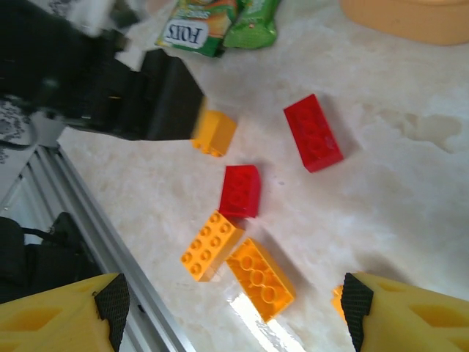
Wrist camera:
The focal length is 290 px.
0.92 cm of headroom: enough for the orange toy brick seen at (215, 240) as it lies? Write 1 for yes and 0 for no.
0

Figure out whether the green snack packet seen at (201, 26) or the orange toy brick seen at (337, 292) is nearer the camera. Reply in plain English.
Measured from the camera, the closer of the orange toy brick seen at (337, 292) and the green snack packet seen at (201, 26) is the orange toy brick.

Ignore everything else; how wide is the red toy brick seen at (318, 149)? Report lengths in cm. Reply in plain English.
A grasp on the red toy brick seen at (318, 149) requires a jaw opening of about 2.9 cm.

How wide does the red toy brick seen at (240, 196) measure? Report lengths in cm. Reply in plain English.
The red toy brick seen at (240, 196) is roughly 3.5 cm across.

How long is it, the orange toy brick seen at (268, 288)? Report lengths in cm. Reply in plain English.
Based on the photo, the length of the orange toy brick seen at (268, 288) is estimated at 6.2 cm.

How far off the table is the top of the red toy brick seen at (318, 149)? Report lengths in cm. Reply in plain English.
The top of the red toy brick seen at (318, 149) is 2.4 cm above the table.

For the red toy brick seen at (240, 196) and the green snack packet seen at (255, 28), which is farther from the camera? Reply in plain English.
Given the red toy brick seen at (240, 196) and the green snack packet seen at (255, 28), the farther one from the lens is the green snack packet.

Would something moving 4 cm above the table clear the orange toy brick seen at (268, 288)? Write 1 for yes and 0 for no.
1

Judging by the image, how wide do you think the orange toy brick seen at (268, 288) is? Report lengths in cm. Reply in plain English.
The true width of the orange toy brick seen at (268, 288) is 3.4 cm.

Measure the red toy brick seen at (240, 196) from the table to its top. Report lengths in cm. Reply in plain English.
In this pose, the height of the red toy brick seen at (240, 196) is 2.3 cm.

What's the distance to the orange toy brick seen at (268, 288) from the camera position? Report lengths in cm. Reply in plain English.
The distance between the camera and the orange toy brick seen at (268, 288) comes out to 23.2 cm.

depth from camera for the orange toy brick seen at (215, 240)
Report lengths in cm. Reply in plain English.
The distance between the camera and the orange toy brick seen at (215, 240) comes out to 27.1 cm.

